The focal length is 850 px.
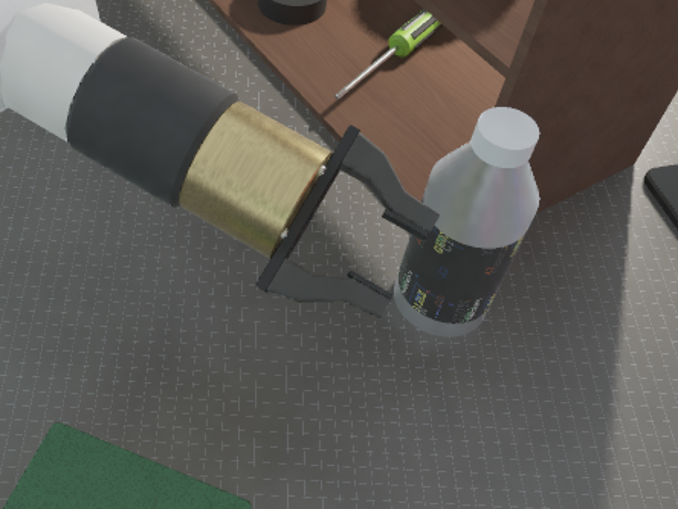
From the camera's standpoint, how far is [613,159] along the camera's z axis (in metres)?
0.614

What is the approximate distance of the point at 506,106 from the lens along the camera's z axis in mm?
463

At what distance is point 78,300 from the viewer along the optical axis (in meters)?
0.509

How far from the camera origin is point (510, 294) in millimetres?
558

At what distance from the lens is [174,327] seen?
507mm

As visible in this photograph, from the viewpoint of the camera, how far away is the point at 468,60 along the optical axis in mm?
685

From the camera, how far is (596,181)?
2.051ft

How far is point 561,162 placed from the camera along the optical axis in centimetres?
56.3

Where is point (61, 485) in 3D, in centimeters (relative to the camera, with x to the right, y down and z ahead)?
(-13.4, 11.2, 40.3)

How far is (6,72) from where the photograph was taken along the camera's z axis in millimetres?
390

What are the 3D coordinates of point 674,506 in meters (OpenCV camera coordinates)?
(0.175, 0.133, 0.487)
